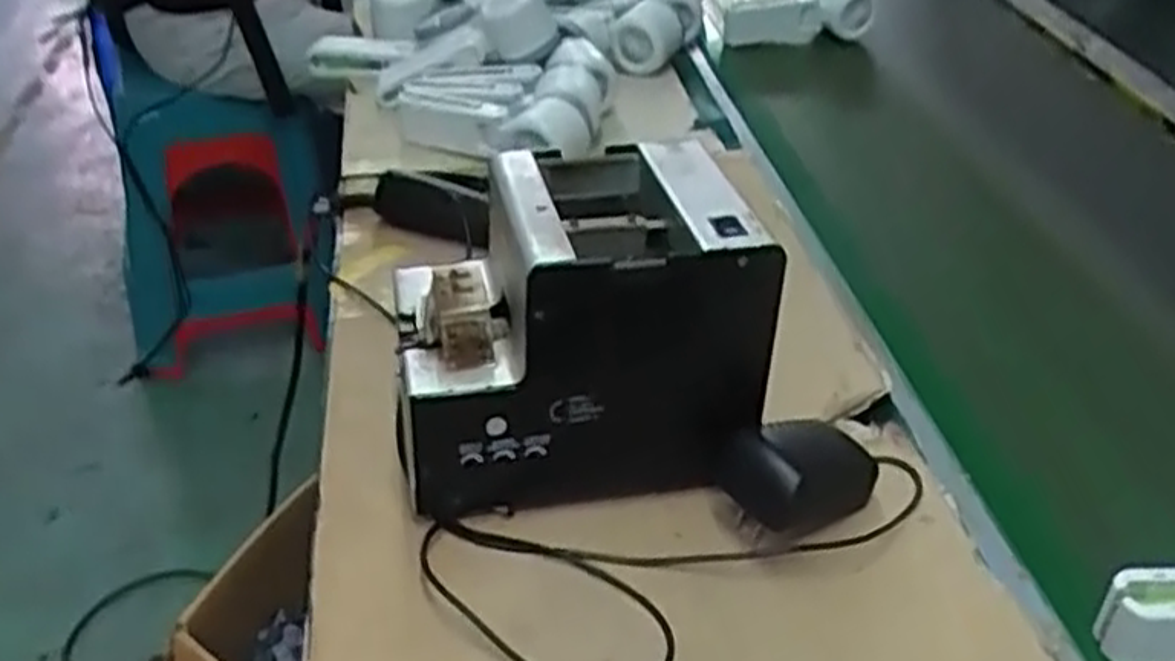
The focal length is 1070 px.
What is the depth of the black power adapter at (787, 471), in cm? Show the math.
Opposite edges: (716, 477), (877, 477)
Physical span ≈ 8.2 cm
Apparent span = 877 − 716 = 161 px
Distance from the camera = focal length × physical span ÷ apparent span = 1070 × 8.2 ÷ 161 = 54.5 cm
